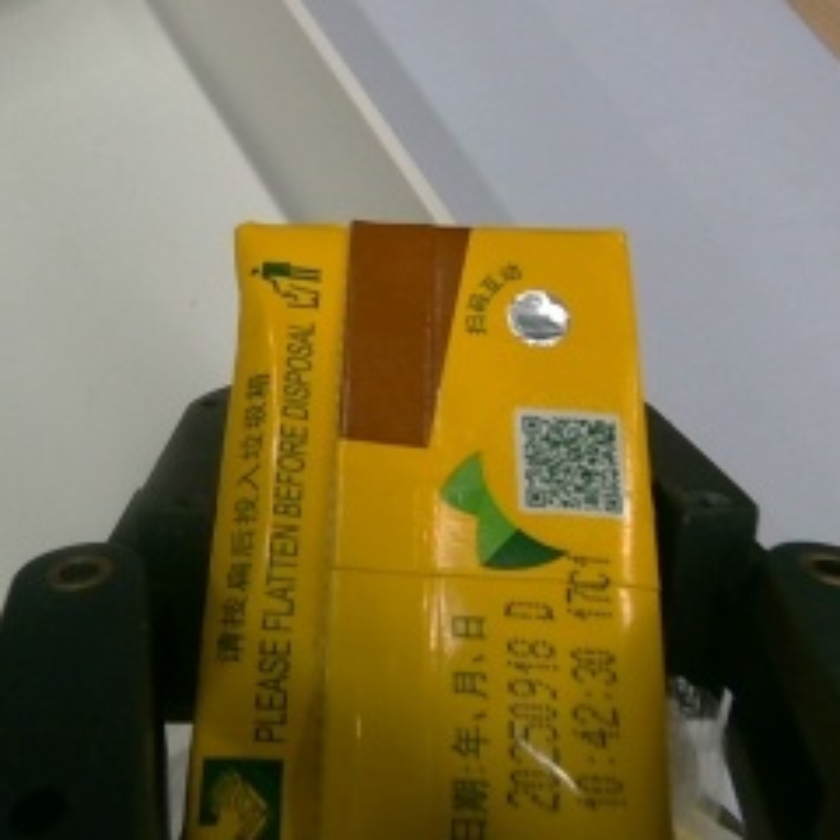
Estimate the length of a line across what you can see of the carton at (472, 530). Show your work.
Real size ~ 4.4 cm
Edge pixels: (215, 530), (652, 530)
Size in the image = 652 - 215 = 437 px
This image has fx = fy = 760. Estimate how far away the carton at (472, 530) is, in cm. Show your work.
Distance from the camera = focal length * real size / size in the image = 760 * 4.4 / 437 = 7.7 cm
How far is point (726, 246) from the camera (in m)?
0.29
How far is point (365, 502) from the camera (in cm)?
7.6
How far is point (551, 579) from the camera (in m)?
0.07
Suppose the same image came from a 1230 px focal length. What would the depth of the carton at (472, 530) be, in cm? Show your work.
Distance from the camera = focal length * real size / size in the image = 1230 * 4.4 / 437 = 12.4 cm
